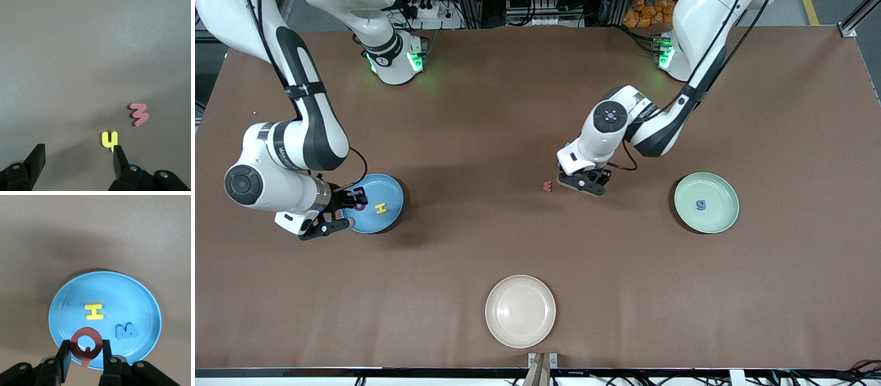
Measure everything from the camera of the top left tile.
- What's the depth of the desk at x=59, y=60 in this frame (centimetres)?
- roughly 22.1 cm
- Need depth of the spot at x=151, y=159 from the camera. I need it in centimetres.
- roughly 25.0 cm
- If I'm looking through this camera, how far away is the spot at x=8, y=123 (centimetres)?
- roughly 22.1 cm
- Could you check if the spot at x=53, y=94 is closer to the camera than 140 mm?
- no
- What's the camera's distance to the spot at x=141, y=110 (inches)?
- roughly 9.2 in
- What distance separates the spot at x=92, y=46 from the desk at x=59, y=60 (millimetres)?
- roughly 51 mm
